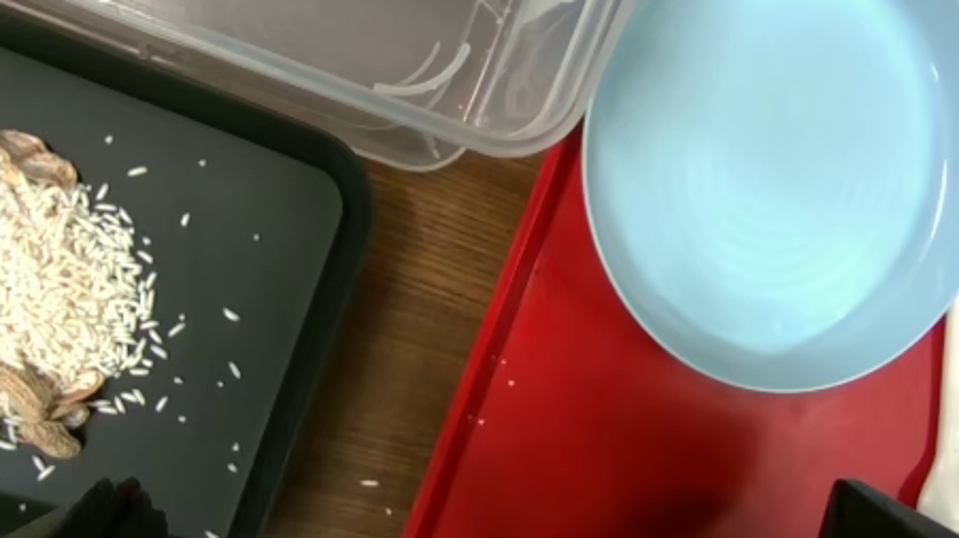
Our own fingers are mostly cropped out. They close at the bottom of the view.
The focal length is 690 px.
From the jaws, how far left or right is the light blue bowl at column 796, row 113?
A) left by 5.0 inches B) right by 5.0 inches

B

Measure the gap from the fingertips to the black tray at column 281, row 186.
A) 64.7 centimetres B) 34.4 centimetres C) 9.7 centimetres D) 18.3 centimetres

D

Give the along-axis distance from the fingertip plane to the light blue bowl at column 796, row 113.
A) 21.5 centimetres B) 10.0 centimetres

A

